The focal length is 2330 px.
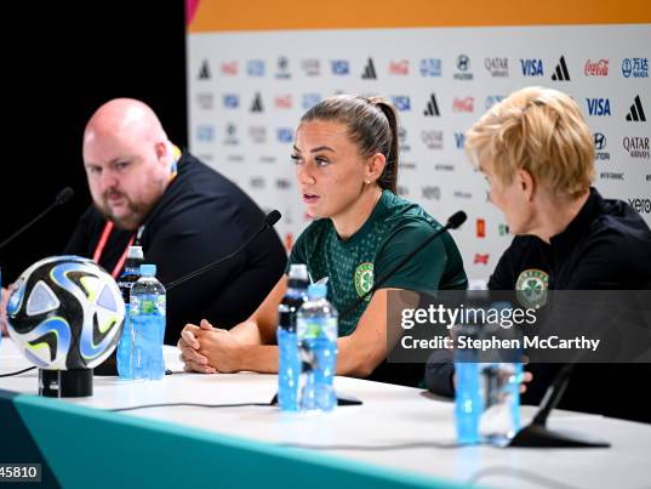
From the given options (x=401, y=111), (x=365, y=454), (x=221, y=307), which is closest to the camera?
(x=365, y=454)

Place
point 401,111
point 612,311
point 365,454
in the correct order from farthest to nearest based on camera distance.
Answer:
point 401,111, point 612,311, point 365,454

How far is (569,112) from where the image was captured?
495cm

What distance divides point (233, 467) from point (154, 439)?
0.30 metres

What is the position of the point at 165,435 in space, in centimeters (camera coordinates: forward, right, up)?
(437, -30, -36)

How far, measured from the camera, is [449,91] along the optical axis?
9.08 metres

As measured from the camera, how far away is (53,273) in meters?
5.05

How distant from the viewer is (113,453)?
4591mm

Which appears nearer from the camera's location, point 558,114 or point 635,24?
point 558,114

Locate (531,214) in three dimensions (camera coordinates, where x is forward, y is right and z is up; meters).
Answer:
(5.06, 0.45, 0.07)

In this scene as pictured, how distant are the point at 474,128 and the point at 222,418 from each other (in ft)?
2.93

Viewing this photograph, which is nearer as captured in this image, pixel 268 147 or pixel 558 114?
pixel 558 114

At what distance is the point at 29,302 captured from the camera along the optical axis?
5009 mm

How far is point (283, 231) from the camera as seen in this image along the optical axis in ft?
33.7

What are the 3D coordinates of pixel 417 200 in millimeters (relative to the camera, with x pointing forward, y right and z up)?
(9358, 371, 176)

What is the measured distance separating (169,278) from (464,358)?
329 cm

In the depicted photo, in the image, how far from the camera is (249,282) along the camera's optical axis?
25.9 feet

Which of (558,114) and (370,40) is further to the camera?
(370,40)

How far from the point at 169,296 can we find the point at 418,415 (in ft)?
9.41

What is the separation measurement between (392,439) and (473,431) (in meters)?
0.15

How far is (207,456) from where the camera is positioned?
167 inches

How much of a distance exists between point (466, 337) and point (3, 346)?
106 inches

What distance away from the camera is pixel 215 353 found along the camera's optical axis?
19.0ft
